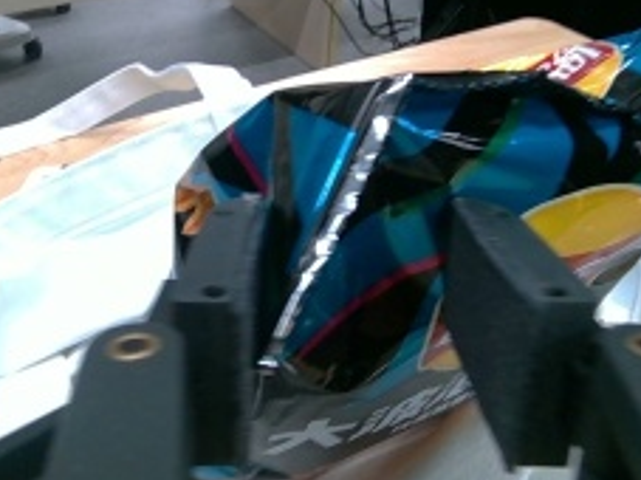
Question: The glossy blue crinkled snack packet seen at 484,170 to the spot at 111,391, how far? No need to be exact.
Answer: 65 mm

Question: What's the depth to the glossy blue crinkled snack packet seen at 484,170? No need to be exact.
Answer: 98 mm

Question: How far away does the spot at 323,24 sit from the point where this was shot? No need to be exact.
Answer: 1614 mm

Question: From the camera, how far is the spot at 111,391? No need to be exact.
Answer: 60 mm

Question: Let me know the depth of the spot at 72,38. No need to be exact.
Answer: 1770 mm

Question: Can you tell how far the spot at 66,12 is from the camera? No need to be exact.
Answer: 1894 mm

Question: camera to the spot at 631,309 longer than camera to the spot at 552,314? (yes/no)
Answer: yes

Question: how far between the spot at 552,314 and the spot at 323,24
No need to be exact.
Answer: 1649 mm

